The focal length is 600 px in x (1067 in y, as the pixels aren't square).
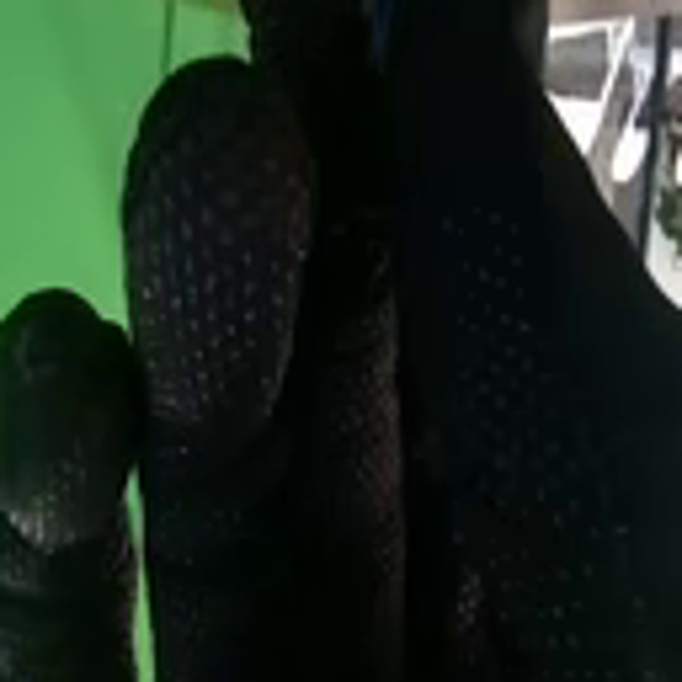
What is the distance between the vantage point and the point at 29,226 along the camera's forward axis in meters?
1.012

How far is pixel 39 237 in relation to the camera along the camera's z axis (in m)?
1.025

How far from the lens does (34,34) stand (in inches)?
38.76

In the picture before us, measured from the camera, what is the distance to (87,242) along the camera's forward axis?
1077mm

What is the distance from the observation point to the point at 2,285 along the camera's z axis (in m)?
0.994

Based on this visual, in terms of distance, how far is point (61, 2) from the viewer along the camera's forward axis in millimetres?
1002
